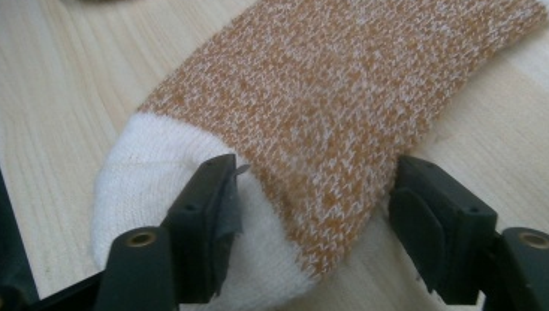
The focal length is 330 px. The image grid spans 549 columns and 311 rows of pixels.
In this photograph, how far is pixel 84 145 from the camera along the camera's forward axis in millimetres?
138

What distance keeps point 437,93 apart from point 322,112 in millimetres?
37

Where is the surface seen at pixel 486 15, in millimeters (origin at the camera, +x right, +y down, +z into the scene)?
(76, -50, 113)

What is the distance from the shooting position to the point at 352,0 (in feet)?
0.44

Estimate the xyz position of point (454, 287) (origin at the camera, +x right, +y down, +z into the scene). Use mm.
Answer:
(38, 28, 67)

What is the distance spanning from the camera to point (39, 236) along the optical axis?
0.412 feet

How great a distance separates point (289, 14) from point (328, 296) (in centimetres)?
11.2

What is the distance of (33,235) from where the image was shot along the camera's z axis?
126mm

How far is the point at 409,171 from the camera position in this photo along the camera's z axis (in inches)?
3.42

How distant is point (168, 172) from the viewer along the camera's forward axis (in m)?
0.11

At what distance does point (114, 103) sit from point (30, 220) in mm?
56

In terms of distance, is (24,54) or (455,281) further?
(24,54)

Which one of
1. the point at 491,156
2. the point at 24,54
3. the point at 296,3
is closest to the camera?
the point at 491,156

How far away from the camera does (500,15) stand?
0.364ft

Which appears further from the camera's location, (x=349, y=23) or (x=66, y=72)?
(x=66, y=72)

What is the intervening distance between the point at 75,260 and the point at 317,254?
0.09 m

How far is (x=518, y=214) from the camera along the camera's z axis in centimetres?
10.3

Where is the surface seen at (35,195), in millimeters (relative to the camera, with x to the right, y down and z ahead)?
(-96, 16, 133)

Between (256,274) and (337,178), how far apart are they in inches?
1.40

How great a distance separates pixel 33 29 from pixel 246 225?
162 millimetres

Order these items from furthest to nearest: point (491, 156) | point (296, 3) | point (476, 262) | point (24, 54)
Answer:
point (24, 54)
point (296, 3)
point (491, 156)
point (476, 262)

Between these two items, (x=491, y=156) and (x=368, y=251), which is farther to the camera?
(x=491, y=156)

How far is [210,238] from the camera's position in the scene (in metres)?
0.07
